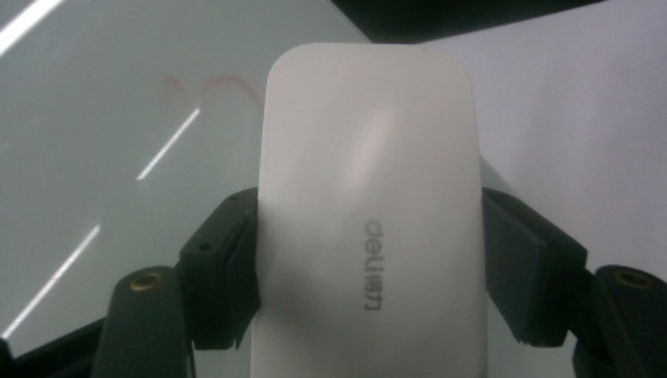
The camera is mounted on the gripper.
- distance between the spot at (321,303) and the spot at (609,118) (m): 0.296
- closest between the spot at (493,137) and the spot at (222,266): spot at (222,266)
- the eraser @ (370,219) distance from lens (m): 0.085
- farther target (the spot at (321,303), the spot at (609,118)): spot at (609,118)
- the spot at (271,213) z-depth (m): 0.087
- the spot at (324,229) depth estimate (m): 0.085
